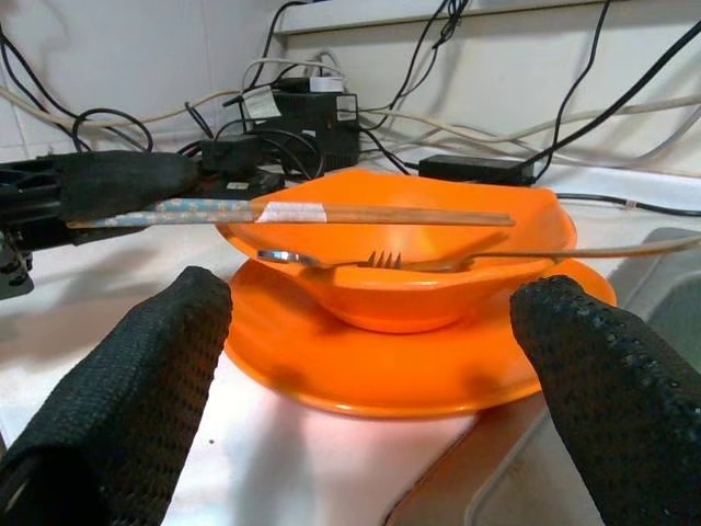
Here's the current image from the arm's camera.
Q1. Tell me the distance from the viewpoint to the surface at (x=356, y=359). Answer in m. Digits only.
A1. 0.212

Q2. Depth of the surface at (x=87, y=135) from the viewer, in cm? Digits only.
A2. 58.8

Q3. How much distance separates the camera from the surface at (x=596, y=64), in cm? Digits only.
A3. 46.6

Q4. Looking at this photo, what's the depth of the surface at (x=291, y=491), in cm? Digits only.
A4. 15.7

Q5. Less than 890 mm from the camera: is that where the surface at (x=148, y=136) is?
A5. Yep.

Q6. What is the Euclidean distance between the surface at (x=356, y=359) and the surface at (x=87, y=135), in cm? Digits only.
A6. 56.6

